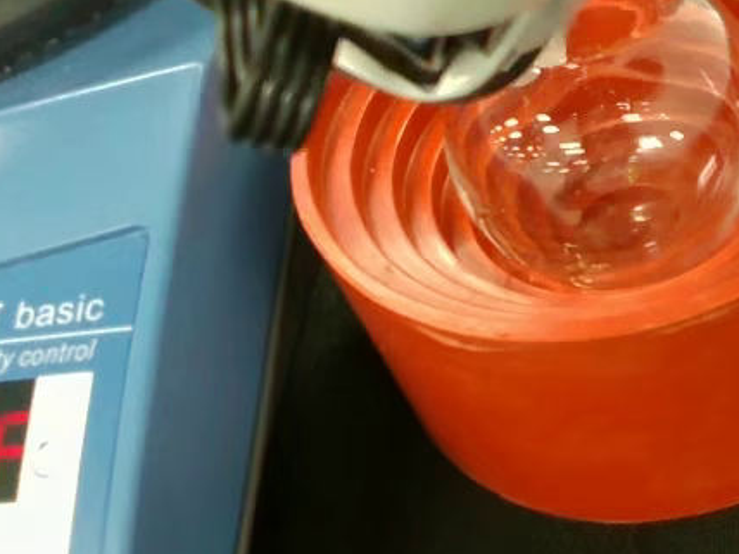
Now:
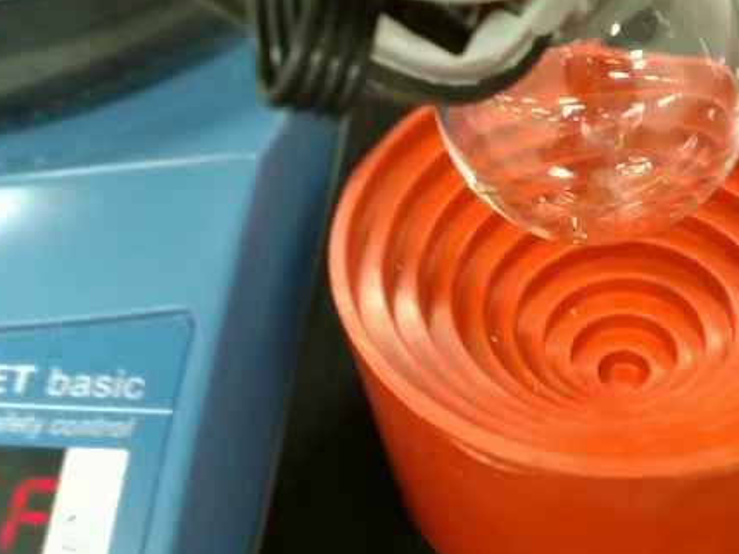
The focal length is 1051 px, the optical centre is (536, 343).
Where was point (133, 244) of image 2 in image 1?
[84, 168]
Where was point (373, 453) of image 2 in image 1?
[389, 373]
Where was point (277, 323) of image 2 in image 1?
[247, 237]
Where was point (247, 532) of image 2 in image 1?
[241, 451]
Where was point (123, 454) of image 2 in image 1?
[88, 376]
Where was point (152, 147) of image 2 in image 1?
[99, 73]
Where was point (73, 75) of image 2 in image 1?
[24, 18]
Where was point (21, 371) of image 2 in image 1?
out of view
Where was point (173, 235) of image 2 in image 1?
[121, 154]
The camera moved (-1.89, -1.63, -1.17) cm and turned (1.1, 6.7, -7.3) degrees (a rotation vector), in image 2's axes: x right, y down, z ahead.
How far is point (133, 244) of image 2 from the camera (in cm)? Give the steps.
Same point in image 1: (84, 168)
Lens distortion: small
Corrected for the turn = (84, 168) rotated by (-1.1, -6.7, 7.3) degrees = (-41, 112)
Disparity in x = -41 - 133 = -174 px
Pixels from centre = -41 - 536 = -577 px
Depth = (focal length * move right - pixels from centre * move ahead) / disparity = (1051 * (-1.89) - (-577) * (-1.17)) / (-174) = (-1986.39 - 675.09) / (-174) = -2661.48 / (-174) = 15.3 cm
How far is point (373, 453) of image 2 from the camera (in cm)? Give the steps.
Same point in image 1: (389, 373)
Lens distortion: small
Corrected for the turn = (389, 373) rotated by (-1.1, -6.7, 7.3) degrees = (257, 367)
Disparity in x = 257 - 373 = -116 px
Pixels from centre = 257 - 536 = -279 px
Depth = (focal length * move right - pixels from centre * move ahead) / disparity = (1051 * (-1.89) - (-279) * (-1.17)) / (-116) = (-1986.39 - 326.43) / (-116) = -2312.82 / (-116) = 19.9 cm
